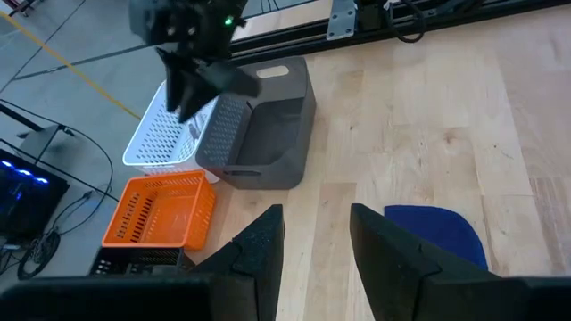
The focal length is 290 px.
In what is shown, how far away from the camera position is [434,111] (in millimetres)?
393

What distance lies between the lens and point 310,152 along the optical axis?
0.432 m

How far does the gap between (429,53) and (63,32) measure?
213.29 inches

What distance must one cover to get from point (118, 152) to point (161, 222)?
77.69 inches

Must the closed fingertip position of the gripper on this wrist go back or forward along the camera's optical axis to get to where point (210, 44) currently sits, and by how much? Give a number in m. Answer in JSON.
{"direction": "forward", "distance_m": 0.197}

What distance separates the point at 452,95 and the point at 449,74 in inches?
1.66

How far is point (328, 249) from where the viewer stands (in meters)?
0.348

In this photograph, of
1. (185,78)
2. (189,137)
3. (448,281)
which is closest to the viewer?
(448,281)

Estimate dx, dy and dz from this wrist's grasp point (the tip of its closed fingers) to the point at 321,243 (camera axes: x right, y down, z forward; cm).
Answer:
(3.1, 8.0, 24.5)

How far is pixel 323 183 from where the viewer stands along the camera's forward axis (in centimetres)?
39.8

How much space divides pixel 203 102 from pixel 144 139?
8.04 inches

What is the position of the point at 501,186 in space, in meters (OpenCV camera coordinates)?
(0.235, 0.026, 0.314)

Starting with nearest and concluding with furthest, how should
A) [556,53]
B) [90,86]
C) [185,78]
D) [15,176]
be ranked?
[185,78]
[556,53]
[15,176]
[90,86]

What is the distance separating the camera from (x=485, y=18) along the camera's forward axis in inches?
17.38

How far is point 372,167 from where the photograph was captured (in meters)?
0.383

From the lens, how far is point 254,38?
62.3 cm

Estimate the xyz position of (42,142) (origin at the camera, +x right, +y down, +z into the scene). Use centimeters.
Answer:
(-201.5, -17.5, 234.3)

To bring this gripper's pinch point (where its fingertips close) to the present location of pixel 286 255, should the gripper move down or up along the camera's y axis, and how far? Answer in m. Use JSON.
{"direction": "down", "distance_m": 0.097}

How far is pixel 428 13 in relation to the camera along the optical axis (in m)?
0.466

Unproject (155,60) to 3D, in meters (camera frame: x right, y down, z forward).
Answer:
(-1.237, -0.968, 2.685)

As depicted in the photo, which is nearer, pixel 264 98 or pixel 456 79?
pixel 456 79

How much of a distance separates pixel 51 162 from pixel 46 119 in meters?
0.645

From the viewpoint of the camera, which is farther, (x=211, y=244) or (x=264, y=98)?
(x=264, y=98)

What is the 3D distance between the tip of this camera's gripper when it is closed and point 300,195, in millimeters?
293

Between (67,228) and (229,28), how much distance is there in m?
2.172

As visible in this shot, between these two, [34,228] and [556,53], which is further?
[34,228]

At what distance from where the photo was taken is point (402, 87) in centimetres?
43.3
